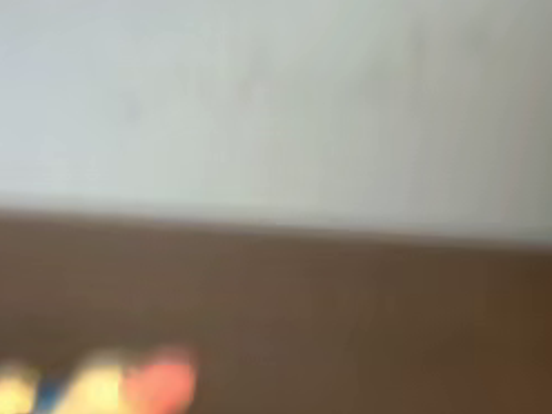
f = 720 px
Question: Tell me the distance from the viewpoint to the point at (248, 288). I need it in cm.
Answer: 55cm

Question: Tell me the distance from the viewpoint to the point at (263, 279). I need it in cm.
Answer: 56cm

Question: Tell me the distance from the viewpoint to the point at (314, 243). I need it in cm.
Answer: 62cm

